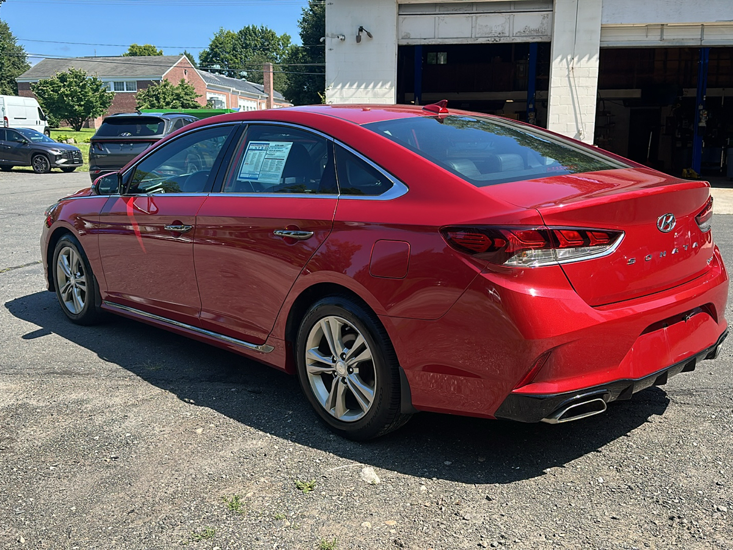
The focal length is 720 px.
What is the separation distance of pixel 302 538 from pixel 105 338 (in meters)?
3.15

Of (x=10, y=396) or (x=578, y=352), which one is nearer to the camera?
(x=578, y=352)

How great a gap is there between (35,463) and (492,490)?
6.79 feet

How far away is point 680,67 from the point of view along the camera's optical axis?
25666mm

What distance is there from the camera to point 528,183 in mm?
3208

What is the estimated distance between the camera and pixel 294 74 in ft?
227

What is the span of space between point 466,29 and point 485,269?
17.7m

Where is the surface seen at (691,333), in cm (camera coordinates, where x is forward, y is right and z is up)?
(333, 149, -27)

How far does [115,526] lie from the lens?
9.13ft

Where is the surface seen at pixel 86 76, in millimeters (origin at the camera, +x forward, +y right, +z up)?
(68319, -26494, 18809)

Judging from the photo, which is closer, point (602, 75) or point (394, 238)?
point (394, 238)

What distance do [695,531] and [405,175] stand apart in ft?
6.06

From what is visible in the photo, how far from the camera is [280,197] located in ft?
12.5

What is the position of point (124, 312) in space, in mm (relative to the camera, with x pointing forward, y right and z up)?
(5059, -1691, -263)

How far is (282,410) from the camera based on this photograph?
155 inches

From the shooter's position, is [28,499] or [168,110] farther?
[168,110]

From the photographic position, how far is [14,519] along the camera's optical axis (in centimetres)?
283

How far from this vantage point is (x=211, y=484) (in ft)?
10.2

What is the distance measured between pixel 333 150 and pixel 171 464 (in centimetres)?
170

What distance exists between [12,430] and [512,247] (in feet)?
8.78

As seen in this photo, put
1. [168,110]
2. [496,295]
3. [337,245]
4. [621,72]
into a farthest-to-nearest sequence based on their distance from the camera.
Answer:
[621,72] → [168,110] → [337,245] → [496,295]

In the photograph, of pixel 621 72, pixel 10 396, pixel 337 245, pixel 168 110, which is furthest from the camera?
pixel 621 72

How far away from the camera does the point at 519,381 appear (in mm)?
2902
